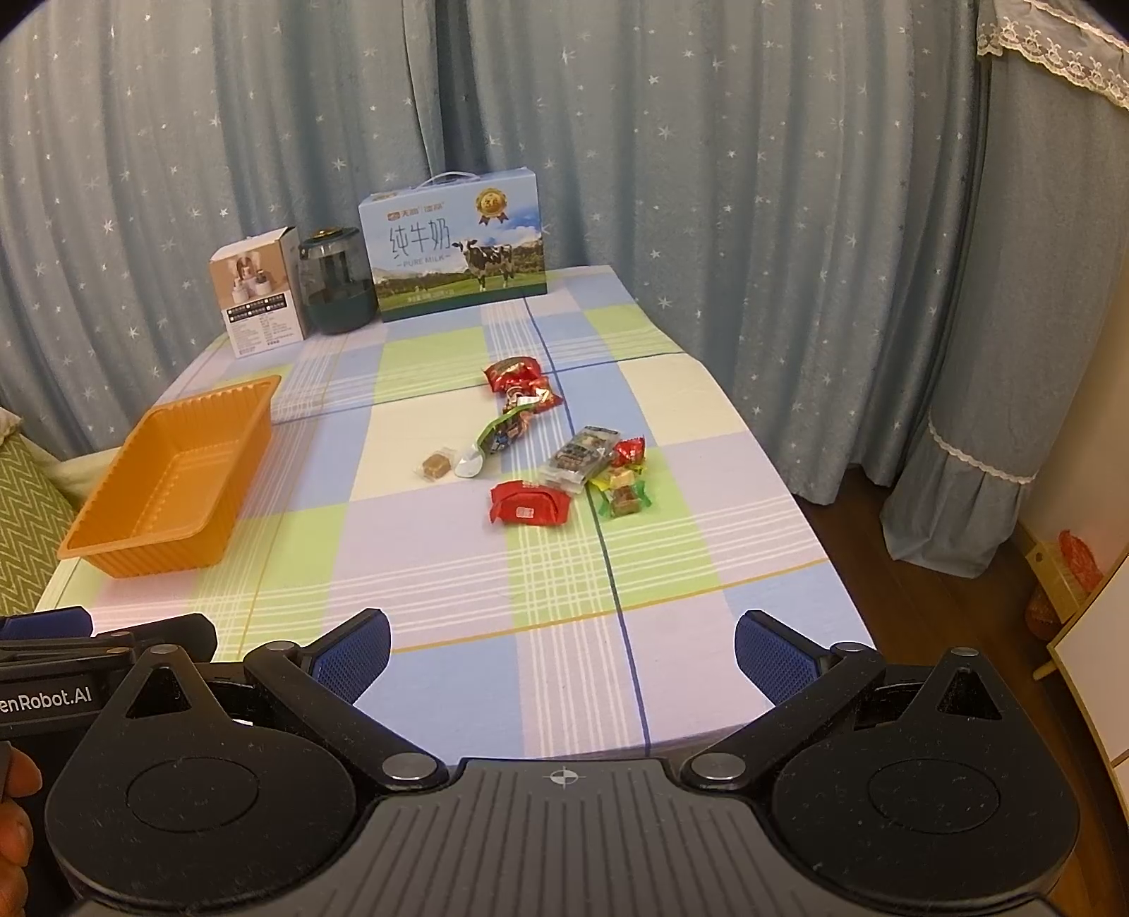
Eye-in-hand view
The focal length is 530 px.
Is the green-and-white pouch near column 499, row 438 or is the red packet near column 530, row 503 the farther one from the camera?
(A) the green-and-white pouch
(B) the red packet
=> A
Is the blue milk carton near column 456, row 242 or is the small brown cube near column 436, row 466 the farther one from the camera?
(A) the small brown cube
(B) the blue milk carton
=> B
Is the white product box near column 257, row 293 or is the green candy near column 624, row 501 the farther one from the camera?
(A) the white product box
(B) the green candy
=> A
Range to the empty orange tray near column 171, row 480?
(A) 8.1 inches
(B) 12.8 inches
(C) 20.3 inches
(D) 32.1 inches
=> C
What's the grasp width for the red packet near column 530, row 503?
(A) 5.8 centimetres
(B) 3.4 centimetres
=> B
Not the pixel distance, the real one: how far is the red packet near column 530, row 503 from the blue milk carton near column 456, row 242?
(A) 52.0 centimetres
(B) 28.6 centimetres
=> A
